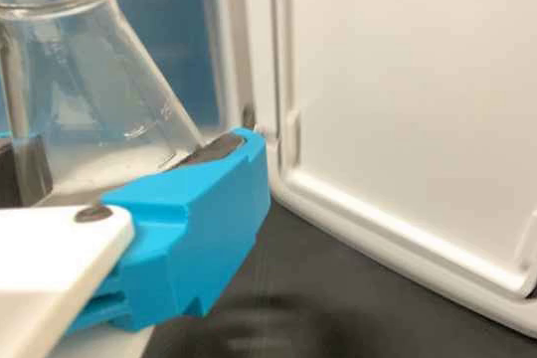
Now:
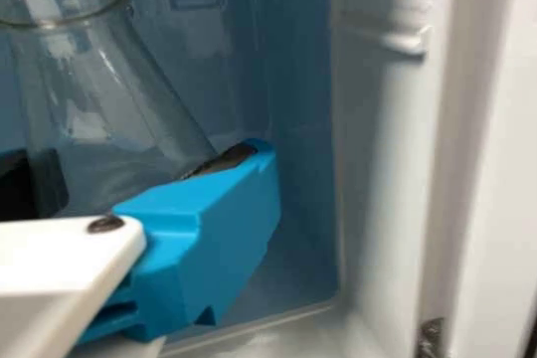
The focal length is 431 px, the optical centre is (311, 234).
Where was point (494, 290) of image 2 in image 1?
[264, 72]
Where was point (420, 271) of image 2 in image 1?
[235, 68]
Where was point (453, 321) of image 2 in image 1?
[256, 101]
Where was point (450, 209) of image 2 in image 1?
[243, 29]
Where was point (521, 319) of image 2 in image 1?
[274, 85]
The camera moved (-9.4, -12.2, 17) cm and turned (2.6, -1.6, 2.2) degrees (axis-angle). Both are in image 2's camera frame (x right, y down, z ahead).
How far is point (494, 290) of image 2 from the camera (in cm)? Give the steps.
Match in image 1: (264, 72)
Lens distortion: small
Without the rotation = (264, 72) rotated by (-2.6, 1.6, -2.2) degrees = (271, 96)
Parallax in x = 271 - 494 = -223 px
Pixels from centre = 271 - 311 = -40 px
Depth = (focal length · move right - pixels from centre · move ahead) / parallax = (431 · (-9.4) - (-40) · 17) / (-223) = (-4051.4 - (-680)) / (-223) = -3371.4 / (-223) = 15.1 cm
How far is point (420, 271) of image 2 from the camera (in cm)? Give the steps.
Match in image 1: (235, 68)
Lens distortion: small
Without the rotation = (235, 68) rotated by (-2.6, 1.6, -2.2) degrees = (243, 94)
Parallax in x = 243 - 420 = -177 px
Pixels from centre = 243 - 311 = -68 px
Depth = (focal length · move right - pixels from centre · move ahead) / parallax = (431 · (-9.4) - (-68) · 17) / (-177) = (-4051.4 - (-1156)) / (-177) = -2895.4 / (-177) = 16.4 cm
